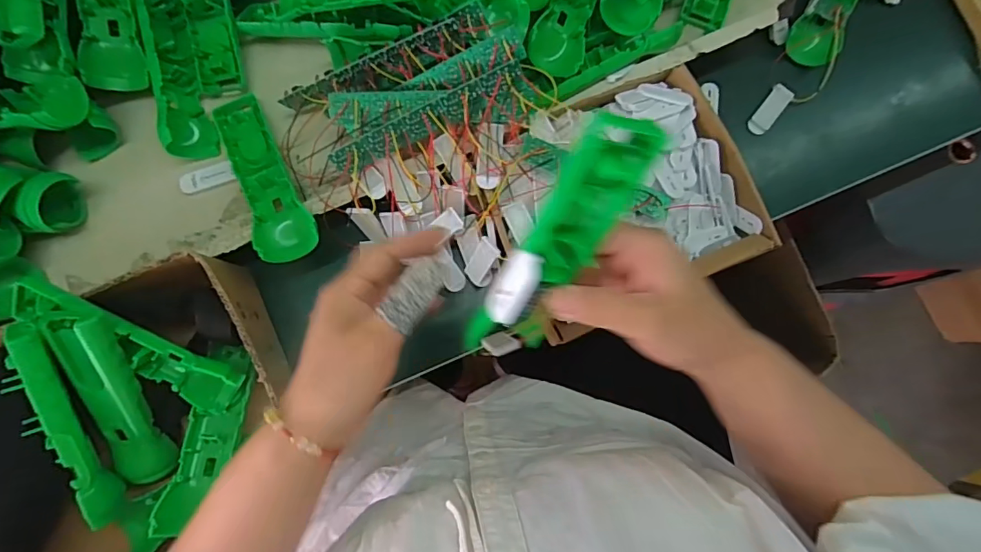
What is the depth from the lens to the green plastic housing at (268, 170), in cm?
43.5
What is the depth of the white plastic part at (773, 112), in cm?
50.4
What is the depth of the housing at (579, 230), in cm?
26.1
